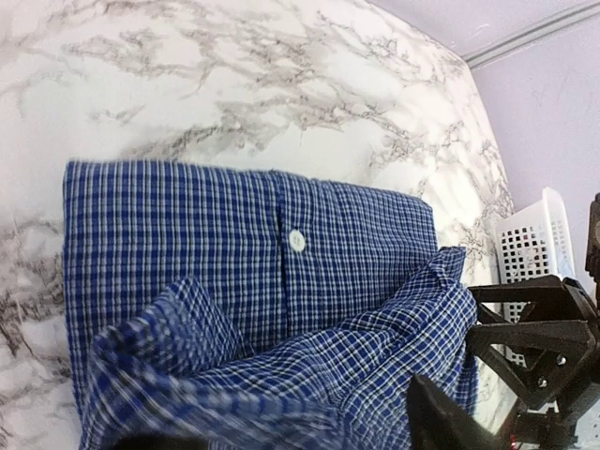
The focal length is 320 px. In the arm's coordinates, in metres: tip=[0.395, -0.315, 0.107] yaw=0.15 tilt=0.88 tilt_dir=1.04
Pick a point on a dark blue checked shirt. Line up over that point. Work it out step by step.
Dark blue checked shirt: pixel (253, 309)
Spot straight below the gripper: (255, 374)
Gap right in the picture ≈ 0.016 m
Gap up in the picture ≈ 0.026 m
Picture right, in the arm's axes = (cos(yaw), sin(yaw)) = (cos(0.15), sin(0.15)) = (0.989, 0.149)
Picture up, in the arm's axes = (-sin(yaw), cos(yaw)) = (-0.149, 0.989)
Move = gap right × picture right + gap up × picture up = 0.016 × (0.989, 0.149) + 0.026 × (-0.149, 0.989) = (0.012, 0.028) m
New position = tip + move = (0.395, -0.315) + (0.012, 0.028) = (0.407, -0.287) m
Distance to move = √(0.012² + 0.028²) = 0.030 m
Lined up already (within 0.02 m)? 0.030 ≥ 0.02, so no
